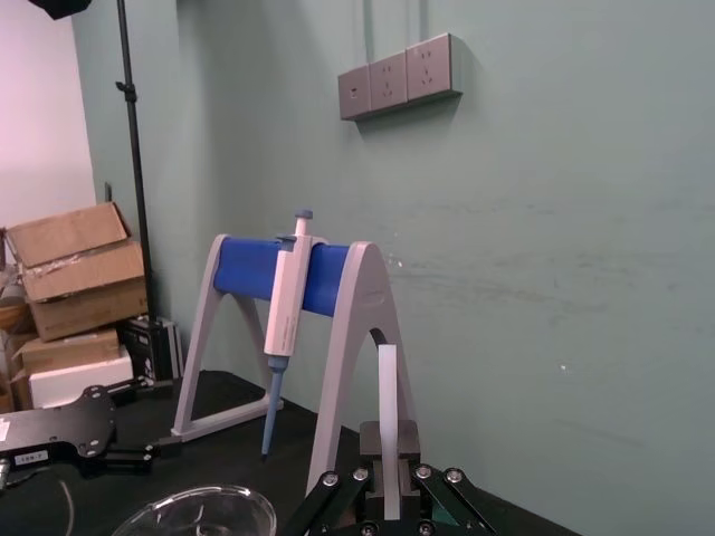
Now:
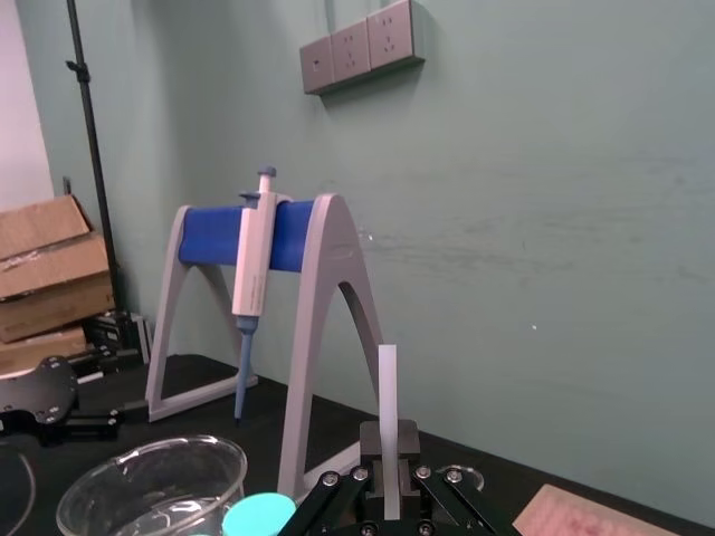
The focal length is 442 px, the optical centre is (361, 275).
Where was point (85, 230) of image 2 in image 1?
[123, 236]
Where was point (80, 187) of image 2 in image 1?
[121, 193]
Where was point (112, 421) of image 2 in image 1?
[147, 457]
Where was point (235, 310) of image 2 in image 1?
[267, 350]
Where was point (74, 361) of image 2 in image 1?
[113, 390]
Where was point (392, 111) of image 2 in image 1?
[427, 141]
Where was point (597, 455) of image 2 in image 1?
[624, 503]
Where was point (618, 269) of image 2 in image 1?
[653, 316]
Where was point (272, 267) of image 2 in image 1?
[304, 307]
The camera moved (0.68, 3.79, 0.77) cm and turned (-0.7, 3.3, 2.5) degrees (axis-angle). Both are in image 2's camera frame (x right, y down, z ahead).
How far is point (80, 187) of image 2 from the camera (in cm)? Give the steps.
Same point in image 1: (121, 193)
Lens distortion: small
With the camera's turn undone = (121, 193) rotated by (0.7, -3.3, -2.5) degrees = (83, 196)
Parallax in y = 196 − 187 = 9 px, too small to triangulate
Depth ≈ 196.8 cm
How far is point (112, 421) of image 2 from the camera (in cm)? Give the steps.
Same point in image 1: (147, 457)
Lens distortion: small
With the camera's turn undone = (147, 457) rotated by (0.7, -3.3, -2.5) degrees = (124, 466)
Parallax in y = 466 − 421 = 45 px
Pixels from centre = 466 − 275 = 191 px
Depth = (focal length × move down − pixels from centre × move ahead) ÷ parallax = (442 × 3.79 − 191 × 0.77) ÷ 45 = (1675.18 − 147.07) ÷ 45 = 1528.11 ÷ 45 = 34.0 cm
